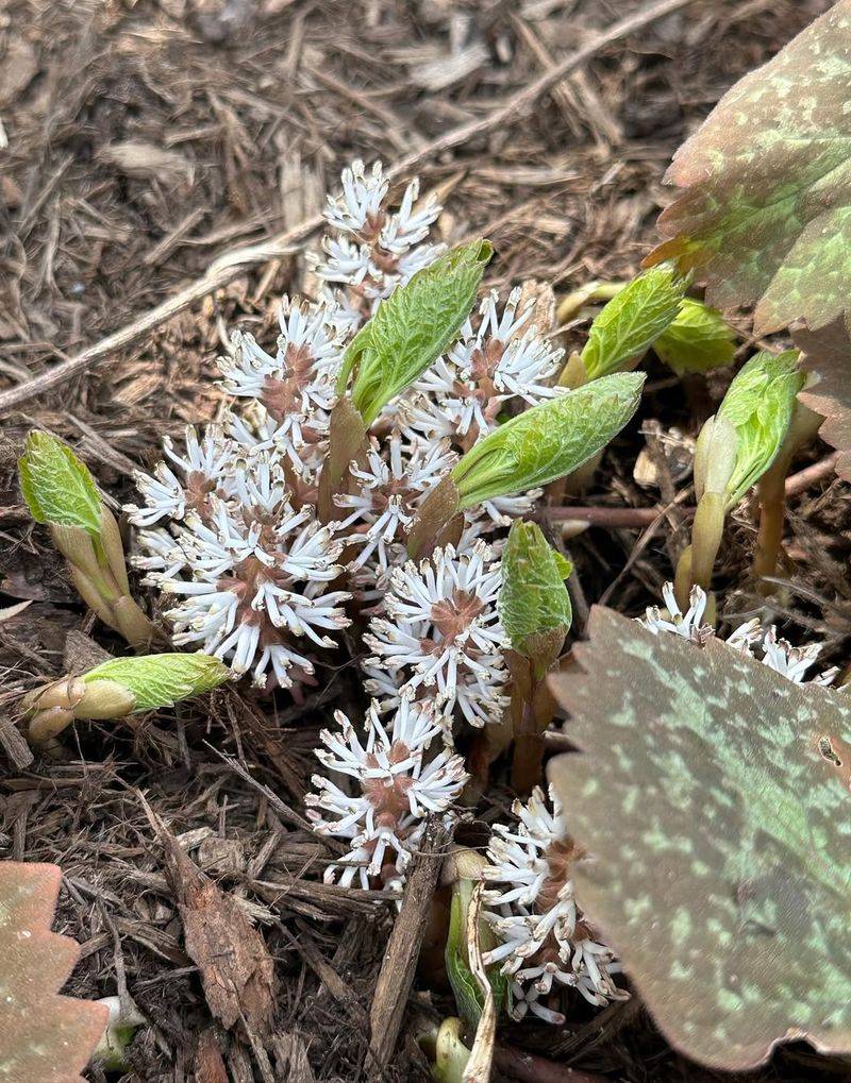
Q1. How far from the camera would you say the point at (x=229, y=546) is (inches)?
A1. 12.1 in

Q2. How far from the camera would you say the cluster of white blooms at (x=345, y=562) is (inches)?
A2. 13.1 in

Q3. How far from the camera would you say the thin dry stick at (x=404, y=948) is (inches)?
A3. 11.9 in

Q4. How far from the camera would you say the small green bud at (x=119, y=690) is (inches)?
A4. 12.0 in

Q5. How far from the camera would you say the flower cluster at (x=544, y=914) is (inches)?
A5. 11.6 in

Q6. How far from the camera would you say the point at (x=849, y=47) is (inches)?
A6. 14.1 in

